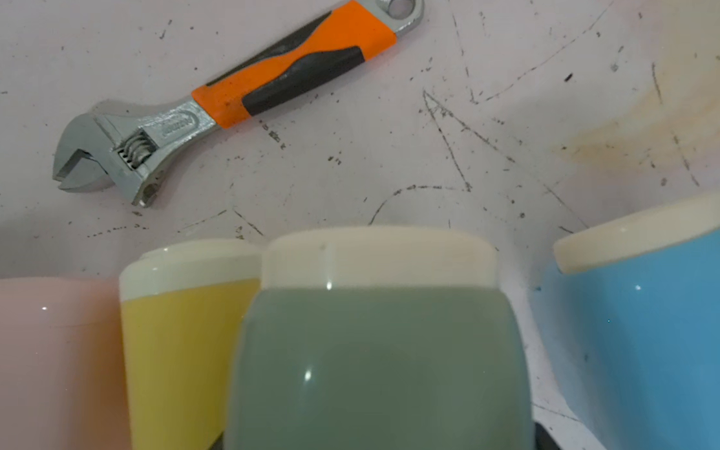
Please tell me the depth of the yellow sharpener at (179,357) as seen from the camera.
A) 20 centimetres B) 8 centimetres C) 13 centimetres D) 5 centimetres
C)
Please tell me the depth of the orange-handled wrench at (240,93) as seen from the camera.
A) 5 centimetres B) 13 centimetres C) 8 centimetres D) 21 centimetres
D)
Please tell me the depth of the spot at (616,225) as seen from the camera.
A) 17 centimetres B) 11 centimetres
B)
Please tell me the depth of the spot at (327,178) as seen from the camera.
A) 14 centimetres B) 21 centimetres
B)
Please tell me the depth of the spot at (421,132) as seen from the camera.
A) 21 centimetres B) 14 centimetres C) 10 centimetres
A)
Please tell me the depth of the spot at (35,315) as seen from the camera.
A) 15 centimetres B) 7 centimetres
A)
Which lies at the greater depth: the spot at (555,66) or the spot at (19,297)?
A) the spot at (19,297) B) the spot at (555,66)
B)
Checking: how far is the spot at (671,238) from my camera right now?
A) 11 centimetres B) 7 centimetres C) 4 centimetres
A)
